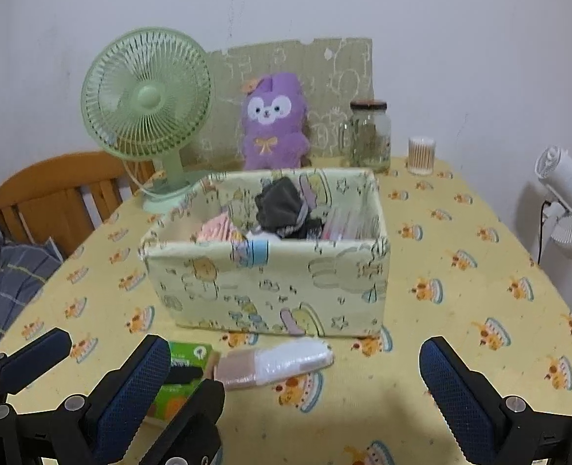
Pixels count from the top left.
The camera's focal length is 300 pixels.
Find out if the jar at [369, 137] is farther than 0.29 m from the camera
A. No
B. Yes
B. Yes

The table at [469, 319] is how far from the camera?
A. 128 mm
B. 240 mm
B. 240 mm

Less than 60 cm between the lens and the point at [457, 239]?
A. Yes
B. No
A. Yes

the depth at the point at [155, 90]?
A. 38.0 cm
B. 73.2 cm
A. 38.0 cm

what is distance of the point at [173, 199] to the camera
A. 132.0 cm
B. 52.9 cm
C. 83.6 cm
B. 52.9 cm

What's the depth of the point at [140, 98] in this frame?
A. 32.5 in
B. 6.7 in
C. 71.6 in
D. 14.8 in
D. 14.8 in

